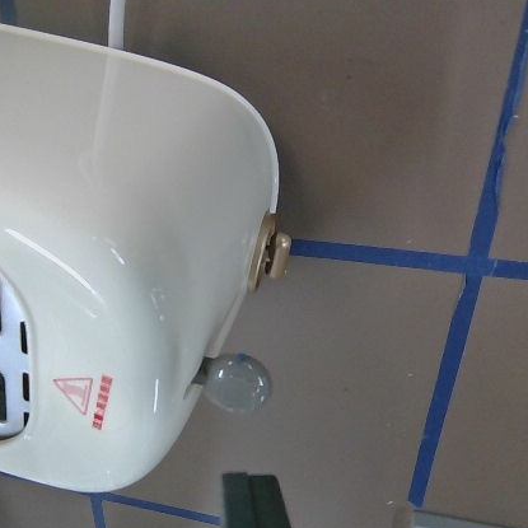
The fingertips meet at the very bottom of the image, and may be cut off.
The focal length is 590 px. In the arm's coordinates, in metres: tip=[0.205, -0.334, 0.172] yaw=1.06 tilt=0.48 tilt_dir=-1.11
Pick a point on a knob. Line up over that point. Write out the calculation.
Knob: pixel (238, 379)
Where the gripper would land: (324, 243)
Gap right in the image ≈ -0.013 m
Gap up in the image ≈ 0.007 m, after correcting for the viewing angle (in raw pixels, the point is below the landing spot)
Image right, in the arm's axes = (cos(yaw), sin(yaw)) = (cos(1.06), sin(1.06)) = (0.489, 0.872)
Image up, in the arm's axes = (-sin(yaw), cos(yaw)) = (-0.872, 0.489)
Move = gap right × image right + gap up × image up = -0.013 × (0.489, 0.872) + 0.007 × (-0.872, 0.489) = (-0.012, -0.008) m
Goal = tip + move = (0.205, -0.334) + (-0.012, -0.008) = (0.193, -0.342) m
Distance to move = √((-0.012)² + (-0.008)²) = 0.014 m
Lined up before the move (within 0.02 m)? 0.014 < 0.02, so yes
